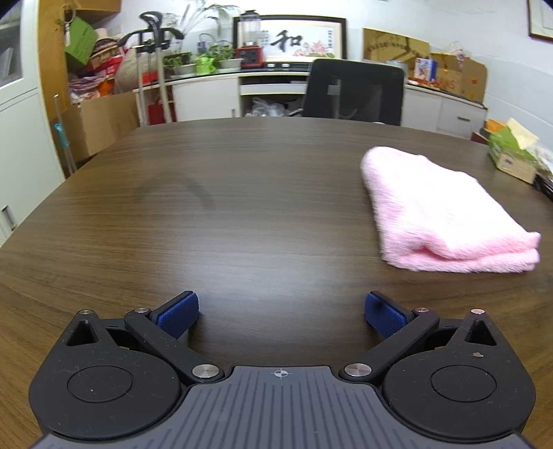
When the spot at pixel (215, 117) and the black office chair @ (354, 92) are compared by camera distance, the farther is the spot at pixel (215, 117).
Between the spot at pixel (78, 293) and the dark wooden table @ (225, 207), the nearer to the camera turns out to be the spot at pixel (78, 293).
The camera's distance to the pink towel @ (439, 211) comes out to 20.0 cm.
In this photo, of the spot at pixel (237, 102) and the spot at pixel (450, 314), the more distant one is the spot at pixel (237, 102).
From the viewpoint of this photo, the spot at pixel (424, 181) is 24.0 cm away.
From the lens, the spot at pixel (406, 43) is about 146.8 cm away.
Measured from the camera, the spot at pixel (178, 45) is 143.9 cm away.
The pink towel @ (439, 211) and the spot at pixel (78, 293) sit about 31.4 cm from each other.
